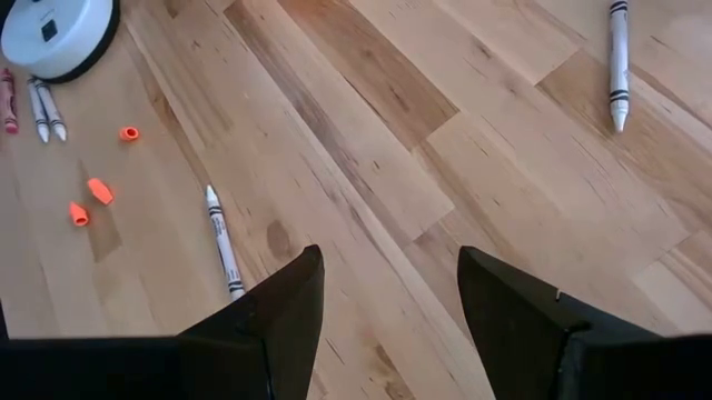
Q: How far away from the viewer does the spot at 293,169 sit?
Options: 16.8 cm | 10.5 cm | 6.6 cm | 26.8 cm
A: 26.8 cm
Q: checking depth order, the spot at 40,152 or the spot at 322,56 nearer the camera?
Options: the spot at 322,56 | the spot at 40,152
A: the spot at 322,56
Q: Tell me the distance between the camera and the spot at 257,178.
Options: 45.8 cm | 76.5 cm | 127.6 cm | 27.5 cm
A: 27.5 cm
Q: Camera-wise, the spot at 330,27 or the spot at 521,377, which is closer?
Options: the spot at 521,377 | the spot at 330,27
A: the spot at 521,377
Q: Tell me the distance between the camera and the spot at 412,199.
Options: 23.6 cm | 45.0 cm | 85.8 cm | 163.8 cm
A: 23.6 cm
